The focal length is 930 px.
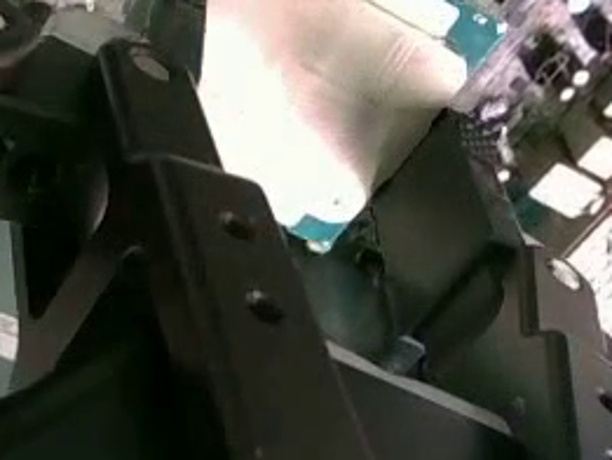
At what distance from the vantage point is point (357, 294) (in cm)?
39.8

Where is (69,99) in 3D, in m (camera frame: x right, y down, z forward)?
(-0.027, -0.015, 0.105)

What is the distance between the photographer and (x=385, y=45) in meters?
0.14

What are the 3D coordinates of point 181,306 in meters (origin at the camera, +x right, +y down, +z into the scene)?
(-0.010, 0.006, 0.078)

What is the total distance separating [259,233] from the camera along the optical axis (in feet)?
0.29

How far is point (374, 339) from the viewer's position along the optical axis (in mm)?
382

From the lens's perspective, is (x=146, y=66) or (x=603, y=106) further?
(x=603, y=106)

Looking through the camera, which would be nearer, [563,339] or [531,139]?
[563,339]

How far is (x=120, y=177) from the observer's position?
93 mm

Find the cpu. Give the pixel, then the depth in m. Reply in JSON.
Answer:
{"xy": [303, 85], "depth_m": 0.145}

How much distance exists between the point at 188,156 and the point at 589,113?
0.29 metres

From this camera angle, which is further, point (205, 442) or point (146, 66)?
point (146, 66)

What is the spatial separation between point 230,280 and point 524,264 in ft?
0.18

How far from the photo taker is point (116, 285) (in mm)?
90

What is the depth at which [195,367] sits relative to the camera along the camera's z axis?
74 millimetres

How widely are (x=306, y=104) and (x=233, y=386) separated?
0.08 metres

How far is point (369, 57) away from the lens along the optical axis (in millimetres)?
143
